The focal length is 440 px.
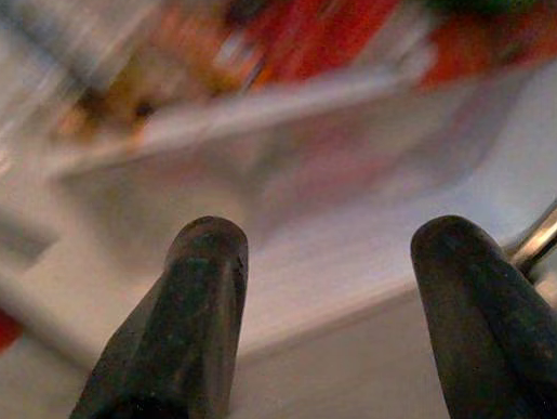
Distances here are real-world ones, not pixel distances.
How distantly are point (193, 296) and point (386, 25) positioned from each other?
384 millimetres

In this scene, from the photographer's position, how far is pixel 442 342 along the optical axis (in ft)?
0.27

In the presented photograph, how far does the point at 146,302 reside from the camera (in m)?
0.07

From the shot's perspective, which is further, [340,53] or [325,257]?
[325,257]

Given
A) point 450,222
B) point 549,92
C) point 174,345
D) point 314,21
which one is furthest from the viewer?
point 549,92

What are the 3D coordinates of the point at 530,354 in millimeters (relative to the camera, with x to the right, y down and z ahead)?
(35, 20, 58)

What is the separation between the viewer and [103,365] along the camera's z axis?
6.3 centimetres

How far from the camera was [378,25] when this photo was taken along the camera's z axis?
1.279ft

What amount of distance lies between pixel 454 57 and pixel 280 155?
198mm

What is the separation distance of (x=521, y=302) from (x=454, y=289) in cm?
1.4

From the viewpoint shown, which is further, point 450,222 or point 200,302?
point 450,222

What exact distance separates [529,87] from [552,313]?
56.4 centimetres

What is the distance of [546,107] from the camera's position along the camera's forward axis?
20.80 inches

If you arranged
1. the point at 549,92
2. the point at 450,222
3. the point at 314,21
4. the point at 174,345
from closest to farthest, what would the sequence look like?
the point at 174,345 → the point at 450,222 → the point at 314,21 → the point at 549,92

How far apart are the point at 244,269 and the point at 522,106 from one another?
583 millimetres

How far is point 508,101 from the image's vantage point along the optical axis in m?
0.54

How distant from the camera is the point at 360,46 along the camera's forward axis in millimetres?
397

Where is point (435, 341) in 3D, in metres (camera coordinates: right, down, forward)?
(0.033, 0.027, 0.089)

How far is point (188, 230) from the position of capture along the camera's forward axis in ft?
0.31

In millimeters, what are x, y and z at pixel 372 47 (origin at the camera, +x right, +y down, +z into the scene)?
(85, -148, 398)

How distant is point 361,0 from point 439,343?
0.36 meters

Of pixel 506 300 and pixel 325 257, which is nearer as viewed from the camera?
pixel 506 300

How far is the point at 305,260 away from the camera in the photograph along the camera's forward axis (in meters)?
0.61
